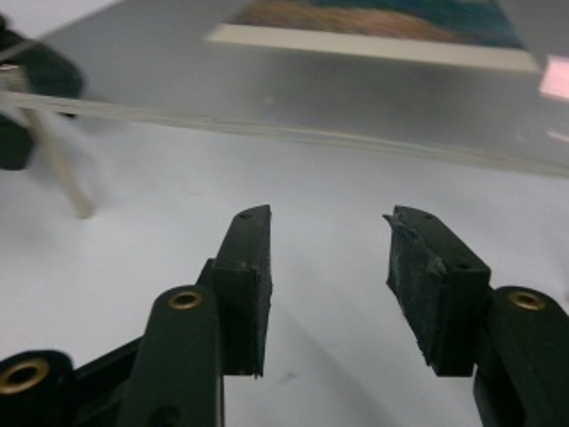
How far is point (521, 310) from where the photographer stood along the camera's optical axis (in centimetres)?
6.4

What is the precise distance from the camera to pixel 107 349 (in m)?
0.143

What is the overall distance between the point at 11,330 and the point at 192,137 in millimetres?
121

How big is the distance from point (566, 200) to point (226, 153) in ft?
0.551

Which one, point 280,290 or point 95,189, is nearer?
point 280,290

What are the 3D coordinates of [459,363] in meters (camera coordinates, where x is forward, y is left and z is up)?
(0.071, -0.033, -0.028)

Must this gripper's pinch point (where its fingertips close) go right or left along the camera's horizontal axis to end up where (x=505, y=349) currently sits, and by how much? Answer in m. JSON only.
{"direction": "right", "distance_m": 0.022}

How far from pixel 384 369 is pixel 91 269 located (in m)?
0.125

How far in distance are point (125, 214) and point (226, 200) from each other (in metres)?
0.048

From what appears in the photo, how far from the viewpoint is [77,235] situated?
0.178 m

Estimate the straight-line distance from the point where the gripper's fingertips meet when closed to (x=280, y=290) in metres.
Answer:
0.052

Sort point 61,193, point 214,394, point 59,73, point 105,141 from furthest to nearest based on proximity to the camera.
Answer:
1. point 105,141
2. point 61,193
3. point 59,73
4. point 214,394

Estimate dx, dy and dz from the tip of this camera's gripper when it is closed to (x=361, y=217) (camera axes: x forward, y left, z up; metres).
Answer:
(0.064, -0.023, 0.004)

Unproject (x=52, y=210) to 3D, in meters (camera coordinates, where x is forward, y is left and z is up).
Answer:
(0.188, 0.111, 0.001)

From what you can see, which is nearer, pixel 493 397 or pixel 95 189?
pixel 493 397

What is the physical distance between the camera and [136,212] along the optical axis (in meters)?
0.185

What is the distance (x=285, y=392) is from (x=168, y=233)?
8.6 cm

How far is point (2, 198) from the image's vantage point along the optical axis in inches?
7.65

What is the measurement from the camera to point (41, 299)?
0.159 metres

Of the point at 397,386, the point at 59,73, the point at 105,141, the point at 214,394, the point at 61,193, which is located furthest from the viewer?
the point at 105,141

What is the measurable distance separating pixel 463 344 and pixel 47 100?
0.144 m

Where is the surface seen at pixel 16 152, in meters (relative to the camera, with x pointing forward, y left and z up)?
(0.158, 0.108, 0.025)

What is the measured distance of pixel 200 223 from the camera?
0.586ft

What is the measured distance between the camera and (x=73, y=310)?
0.508 ft

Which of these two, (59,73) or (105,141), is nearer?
(59,73)

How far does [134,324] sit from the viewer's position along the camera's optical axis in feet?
0.492

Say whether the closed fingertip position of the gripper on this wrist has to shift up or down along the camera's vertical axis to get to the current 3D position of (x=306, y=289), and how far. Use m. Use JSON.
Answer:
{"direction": "down", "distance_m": 0.024}
